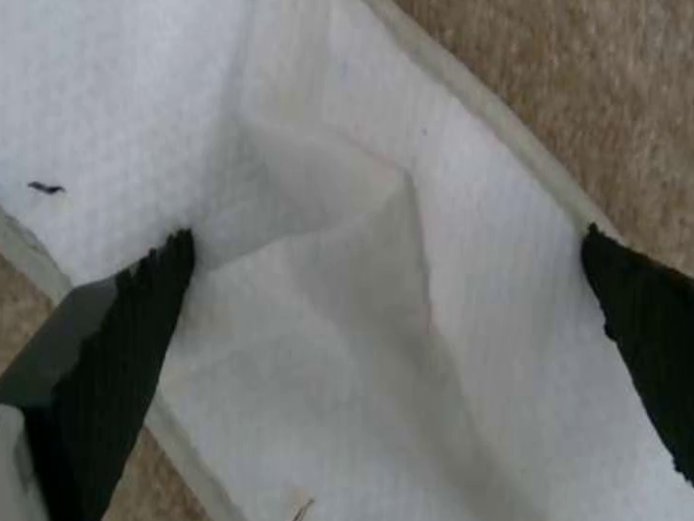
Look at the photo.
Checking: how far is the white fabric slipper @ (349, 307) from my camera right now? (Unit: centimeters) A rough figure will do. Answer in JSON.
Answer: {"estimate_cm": 13}
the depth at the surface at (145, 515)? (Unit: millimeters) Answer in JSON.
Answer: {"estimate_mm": 132}
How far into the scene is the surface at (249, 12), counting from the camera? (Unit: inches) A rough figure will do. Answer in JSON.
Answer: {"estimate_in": 5}
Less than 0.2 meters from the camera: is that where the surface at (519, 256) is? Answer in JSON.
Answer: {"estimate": true}
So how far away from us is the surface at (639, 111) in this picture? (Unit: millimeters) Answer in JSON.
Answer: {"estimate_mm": 132}
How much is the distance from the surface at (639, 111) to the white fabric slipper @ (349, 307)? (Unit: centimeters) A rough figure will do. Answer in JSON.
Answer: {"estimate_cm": 9}
